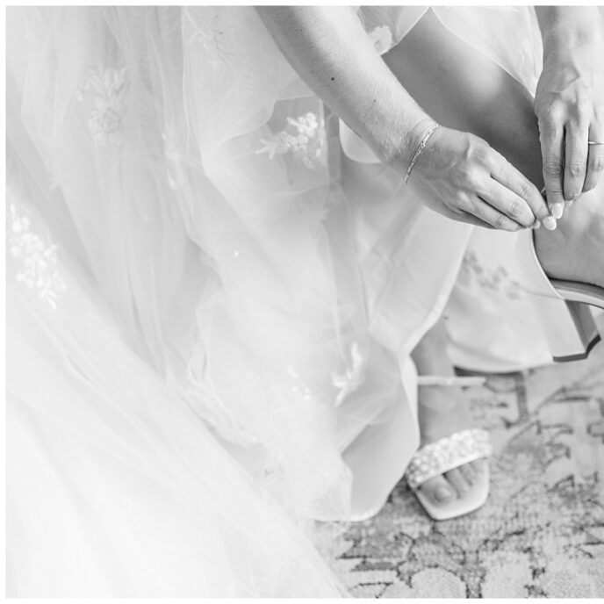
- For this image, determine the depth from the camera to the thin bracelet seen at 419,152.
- The thin bracelet seen at 419,152 sits about 1187 mm away.
